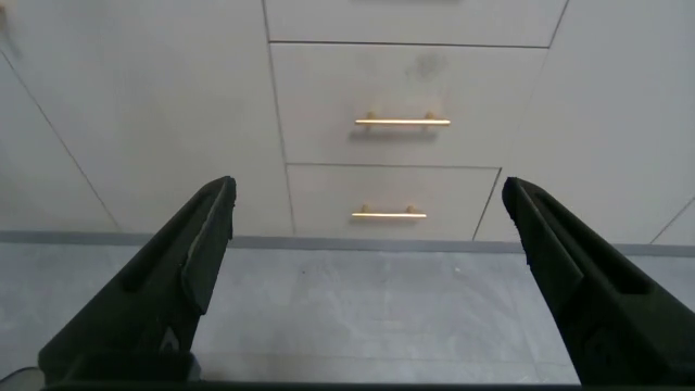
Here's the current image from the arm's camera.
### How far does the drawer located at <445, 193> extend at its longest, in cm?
40.4 cm

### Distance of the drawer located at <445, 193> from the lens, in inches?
28.5 in

